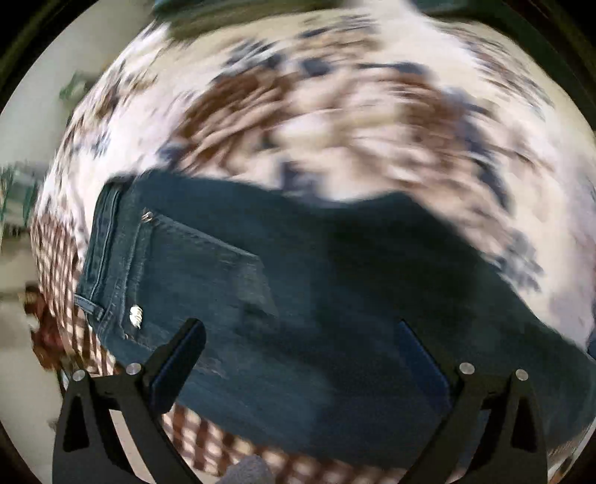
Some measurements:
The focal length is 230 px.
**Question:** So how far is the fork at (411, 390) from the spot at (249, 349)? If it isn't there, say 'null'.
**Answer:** null

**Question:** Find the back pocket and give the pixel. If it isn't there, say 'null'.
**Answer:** (194, 260)

